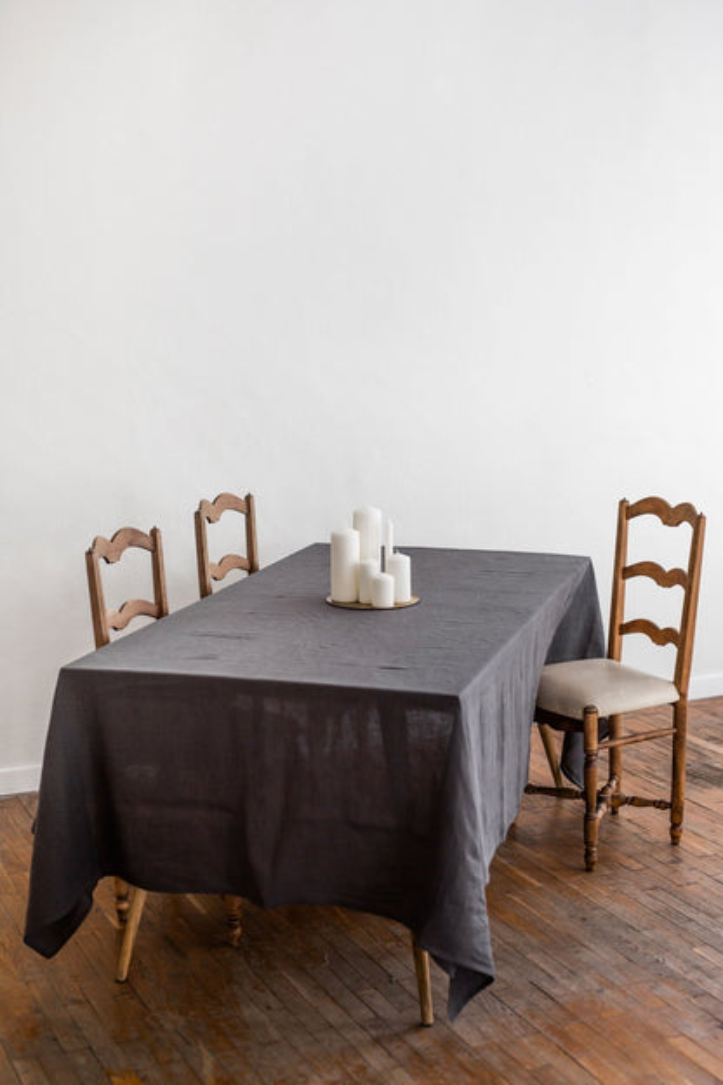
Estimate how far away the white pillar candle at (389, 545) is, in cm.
331.7
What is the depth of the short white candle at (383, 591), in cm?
304.7
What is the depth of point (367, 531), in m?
3.377
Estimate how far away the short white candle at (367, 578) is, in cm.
308.4
